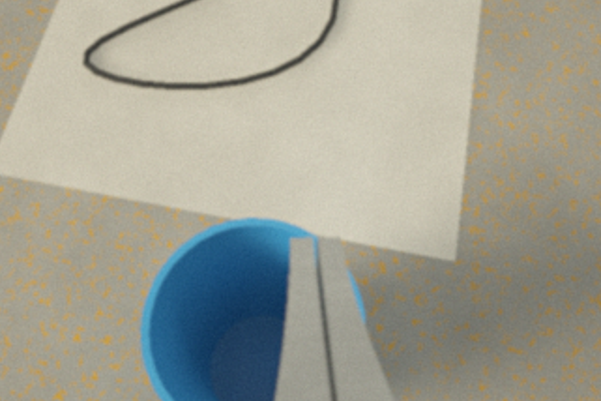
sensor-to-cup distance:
35 cm.
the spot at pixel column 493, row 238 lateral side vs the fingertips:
Right.
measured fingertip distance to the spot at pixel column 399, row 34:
29 cm.
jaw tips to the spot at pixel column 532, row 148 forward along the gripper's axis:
20 cm.
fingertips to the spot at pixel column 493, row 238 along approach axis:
16 cm.
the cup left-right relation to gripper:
Left.
